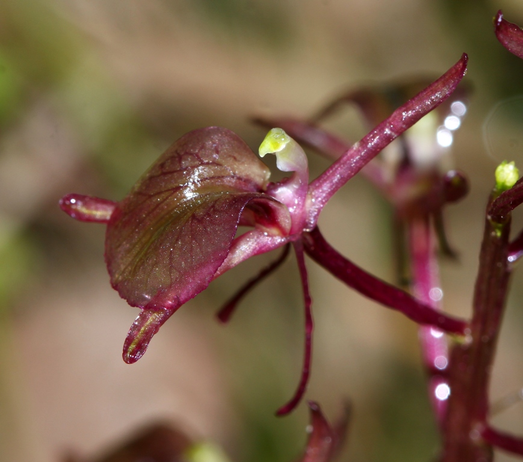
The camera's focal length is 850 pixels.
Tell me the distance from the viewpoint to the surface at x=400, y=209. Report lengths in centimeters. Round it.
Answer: Approximately 6 centimeters
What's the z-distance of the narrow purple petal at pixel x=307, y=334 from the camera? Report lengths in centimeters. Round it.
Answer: Approximately 4 centimeters
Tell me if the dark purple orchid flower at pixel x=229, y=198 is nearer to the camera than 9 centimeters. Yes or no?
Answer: Yes
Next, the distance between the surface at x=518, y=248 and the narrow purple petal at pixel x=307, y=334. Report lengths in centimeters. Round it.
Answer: Approximately 1 centimeter
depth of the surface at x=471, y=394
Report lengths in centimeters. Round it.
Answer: Approximately 4 centimeters
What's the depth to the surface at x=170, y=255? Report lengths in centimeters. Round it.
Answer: Approximately 4 centimeters
